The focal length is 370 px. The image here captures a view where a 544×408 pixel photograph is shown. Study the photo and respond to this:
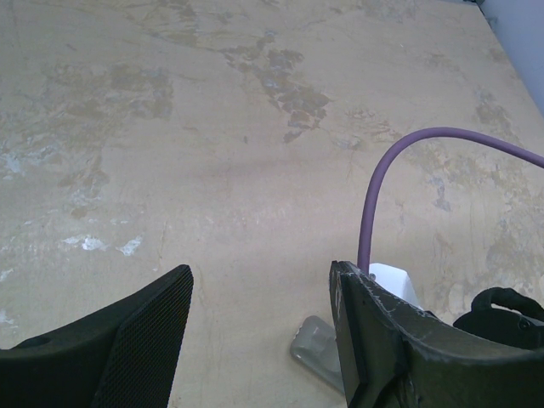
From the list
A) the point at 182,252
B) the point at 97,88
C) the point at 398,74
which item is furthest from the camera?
the point at 398,74

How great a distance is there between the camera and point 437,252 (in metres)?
0.488

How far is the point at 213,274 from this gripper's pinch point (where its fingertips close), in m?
0.253

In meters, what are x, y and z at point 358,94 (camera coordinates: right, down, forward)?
(0.136, -0.172, 0.571)

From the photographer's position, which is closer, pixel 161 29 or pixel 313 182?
pixel 313 182

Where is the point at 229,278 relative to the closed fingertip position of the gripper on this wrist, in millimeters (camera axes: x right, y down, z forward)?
(-43, 54, 244)

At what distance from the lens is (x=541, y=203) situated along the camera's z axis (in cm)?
59.5

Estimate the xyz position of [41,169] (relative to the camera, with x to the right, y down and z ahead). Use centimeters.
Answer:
(-23.8, -3.5, 38.3)

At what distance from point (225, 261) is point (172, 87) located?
23.8 centimetres

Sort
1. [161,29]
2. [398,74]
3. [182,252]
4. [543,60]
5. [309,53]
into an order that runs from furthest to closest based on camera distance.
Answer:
[543,60] → [398,74] → [309,53] → [161,29] → [182,252]

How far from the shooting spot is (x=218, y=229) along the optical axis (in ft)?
1.349

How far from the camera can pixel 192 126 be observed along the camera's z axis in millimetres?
458

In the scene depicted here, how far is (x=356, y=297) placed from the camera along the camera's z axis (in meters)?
0.114

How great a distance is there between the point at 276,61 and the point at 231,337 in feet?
1.294

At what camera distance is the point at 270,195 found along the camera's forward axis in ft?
1.474

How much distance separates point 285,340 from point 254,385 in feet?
0.175

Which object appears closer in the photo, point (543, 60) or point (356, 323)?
point (356, 323)

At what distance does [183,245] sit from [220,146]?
13.5 centimetres

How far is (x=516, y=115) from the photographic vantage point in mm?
680

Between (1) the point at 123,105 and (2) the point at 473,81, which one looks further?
(2) the point at 473,81

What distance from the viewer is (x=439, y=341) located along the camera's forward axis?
70 mm

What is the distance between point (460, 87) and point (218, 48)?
1.465ft

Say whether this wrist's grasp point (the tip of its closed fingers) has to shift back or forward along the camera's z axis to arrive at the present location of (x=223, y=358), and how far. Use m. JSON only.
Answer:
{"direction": "forward", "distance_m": 0.210}

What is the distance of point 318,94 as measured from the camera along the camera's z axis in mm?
544

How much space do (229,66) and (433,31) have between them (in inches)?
17.84

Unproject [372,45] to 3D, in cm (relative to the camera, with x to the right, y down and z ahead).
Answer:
(17.7, -27.8, 63.5)

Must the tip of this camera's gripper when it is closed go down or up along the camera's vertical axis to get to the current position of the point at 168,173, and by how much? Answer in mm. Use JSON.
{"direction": "up", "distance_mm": 60}
